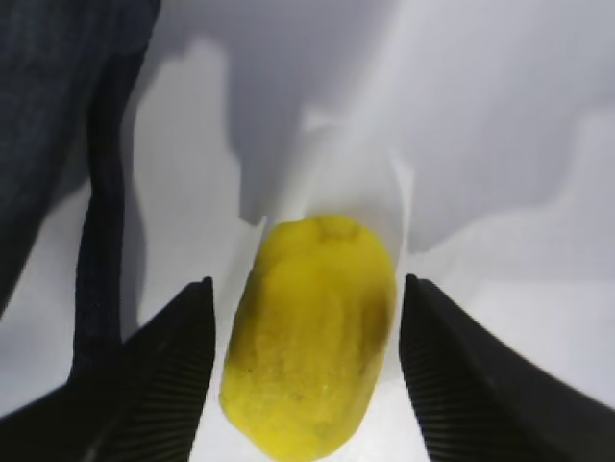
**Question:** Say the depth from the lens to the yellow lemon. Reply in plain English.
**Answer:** Looks like 11.6 cm.

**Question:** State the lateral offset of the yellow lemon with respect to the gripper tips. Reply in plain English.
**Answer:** It comes to 0.3 cm to the right.

